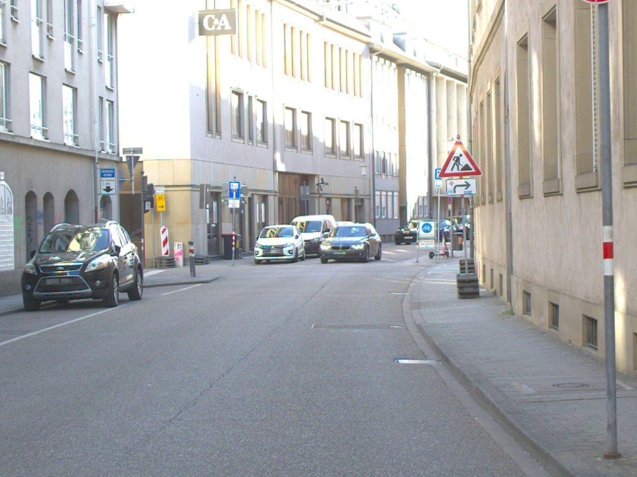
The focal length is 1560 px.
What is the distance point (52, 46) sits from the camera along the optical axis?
38.1 m

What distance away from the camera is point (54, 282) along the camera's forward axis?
30.2m

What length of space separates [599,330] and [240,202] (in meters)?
41.2

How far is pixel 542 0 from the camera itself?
21048mm

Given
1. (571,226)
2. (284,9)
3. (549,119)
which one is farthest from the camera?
(284,9)

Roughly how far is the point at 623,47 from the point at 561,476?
6.46m

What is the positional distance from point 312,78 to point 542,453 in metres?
68.4

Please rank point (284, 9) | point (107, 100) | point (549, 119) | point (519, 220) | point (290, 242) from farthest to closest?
point (284, 9) → point (290, 242) → point (107, 100) → point (519, 220) → point (549, 119)

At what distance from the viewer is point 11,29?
113ft

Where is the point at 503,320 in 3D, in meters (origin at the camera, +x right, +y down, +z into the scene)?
(2.79, 1.24, 23.62)

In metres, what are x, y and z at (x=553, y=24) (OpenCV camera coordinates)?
(3.03, -2.74, 20.22)

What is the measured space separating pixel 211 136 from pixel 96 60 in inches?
672

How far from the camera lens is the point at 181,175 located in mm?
59106

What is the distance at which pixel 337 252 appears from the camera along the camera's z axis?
2277 inches

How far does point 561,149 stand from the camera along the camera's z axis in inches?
780

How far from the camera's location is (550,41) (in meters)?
20.7

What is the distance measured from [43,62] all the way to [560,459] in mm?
28696

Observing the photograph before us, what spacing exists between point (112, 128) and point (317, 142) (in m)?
35.8

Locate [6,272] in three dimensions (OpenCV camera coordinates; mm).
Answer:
(-6718, 735, 33566)

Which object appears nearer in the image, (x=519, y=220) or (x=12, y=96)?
(x=519, y=220)

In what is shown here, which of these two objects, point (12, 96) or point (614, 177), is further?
point (12, 96)

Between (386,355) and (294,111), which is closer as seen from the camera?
(386,355)

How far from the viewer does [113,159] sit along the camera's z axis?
43.9 metres
